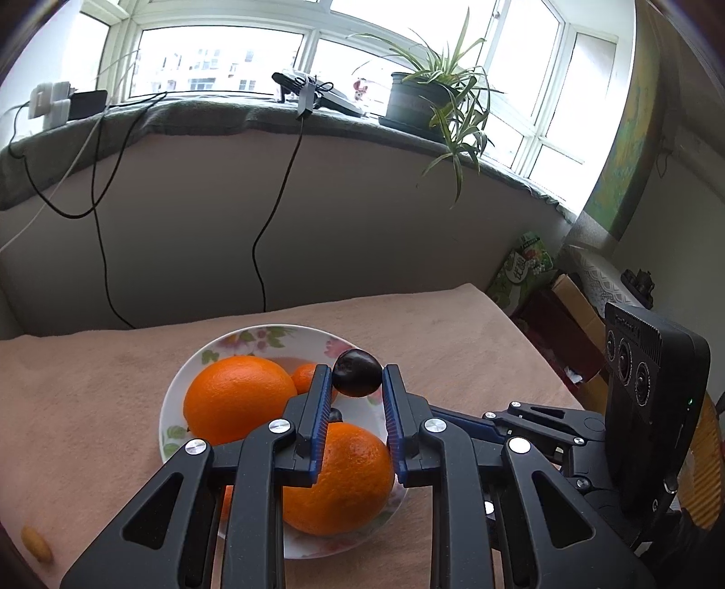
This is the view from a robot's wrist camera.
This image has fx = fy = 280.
Q: How much farther than the point at (187, 193) is the point at (556, 229) from the camera?
A: 20.3 inches.
Q: Which has the lower depth value, the point at (402, 399) or the point at (570, 227)?
A: The point at (402, 399).
Q: I want the one farther from the camera, the point at (324, 335) or the point at (324, 538).
A: The point at (324, 335).
Q: How far away from the viewer does the point at (413, 439) sit?
A: 2.9 inches.
Q: What's the length of the vector from the point at (187, 193) to the point at (556, 229)?
A: 42.0 inches.
